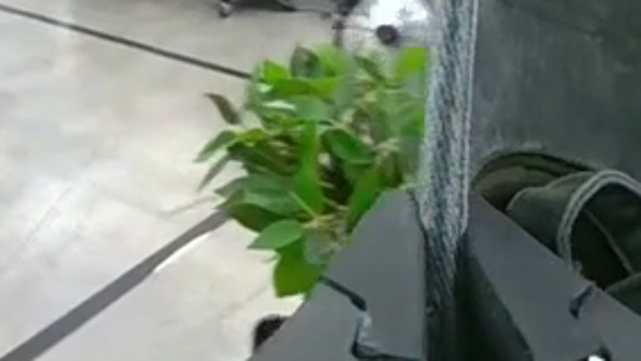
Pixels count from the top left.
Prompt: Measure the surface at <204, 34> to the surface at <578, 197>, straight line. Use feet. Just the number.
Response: 14.1

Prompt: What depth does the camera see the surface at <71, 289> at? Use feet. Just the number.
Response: 7.6

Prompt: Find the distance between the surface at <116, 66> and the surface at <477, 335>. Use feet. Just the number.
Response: 13.0

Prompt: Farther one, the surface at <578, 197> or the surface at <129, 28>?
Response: surface at <129, 28>

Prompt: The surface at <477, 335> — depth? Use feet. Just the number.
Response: 0.3

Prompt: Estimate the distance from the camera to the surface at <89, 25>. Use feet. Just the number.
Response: 14.5

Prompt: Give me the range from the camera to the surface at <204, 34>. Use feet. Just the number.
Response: 14.1

